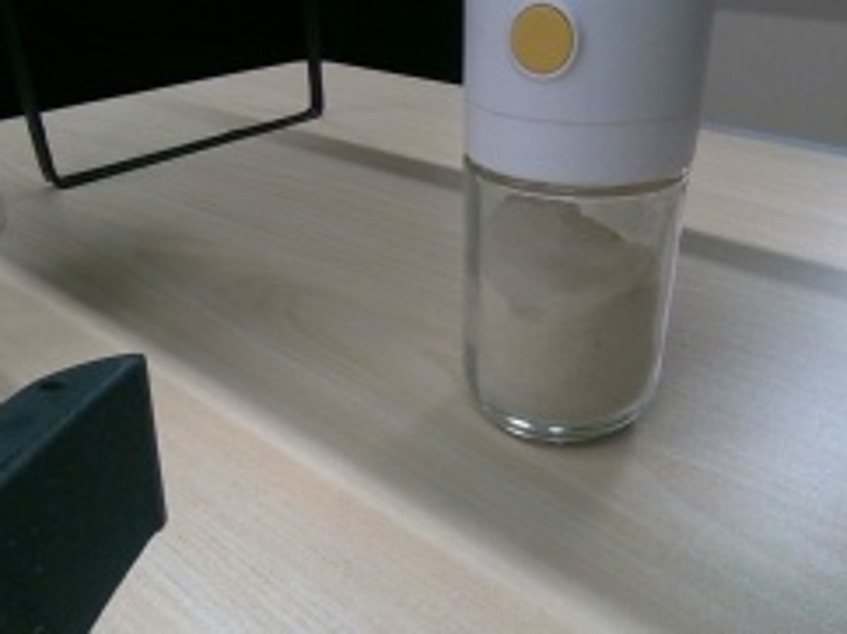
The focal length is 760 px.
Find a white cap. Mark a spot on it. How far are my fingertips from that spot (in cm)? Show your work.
Where the fingertips would meet: pixel (513, 371), depth ≈ 11.2 cm
White cap: pixel (586, 12), depth ≈ 18.3 cm
Ahead = object depth - fingertip depth = 18.3 - 11.2 = 7.1 cm
Right of the fingertips ≈ 2.3 cm
Down from the fingertips ≈ -8.2 cm
Distance = sqrt(ahead^2 + right^2 + down^2) = sqrt(7.1^2 + 2.3^2 + (-8.2)^2) = 11.1 cm
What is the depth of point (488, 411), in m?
0.262
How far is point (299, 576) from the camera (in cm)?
20.3
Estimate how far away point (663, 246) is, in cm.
22.7
